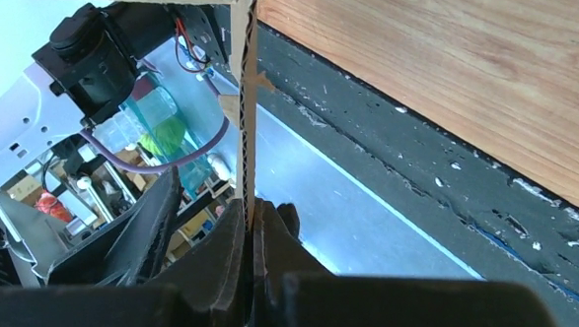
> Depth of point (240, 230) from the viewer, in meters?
0.104
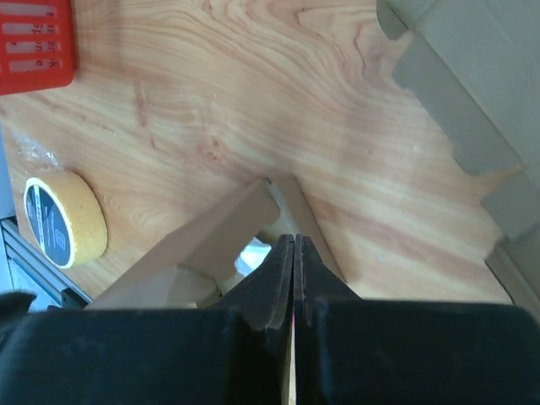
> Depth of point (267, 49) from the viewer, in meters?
0.225
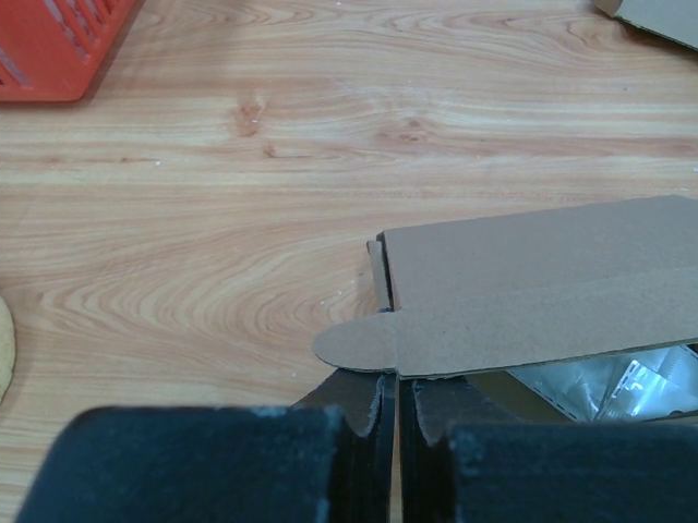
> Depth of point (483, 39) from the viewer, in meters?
0.285
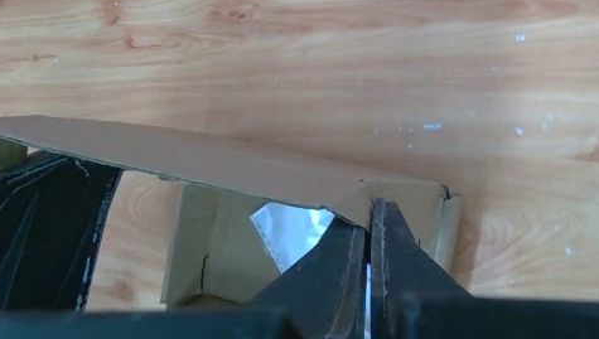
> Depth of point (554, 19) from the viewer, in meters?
0.216
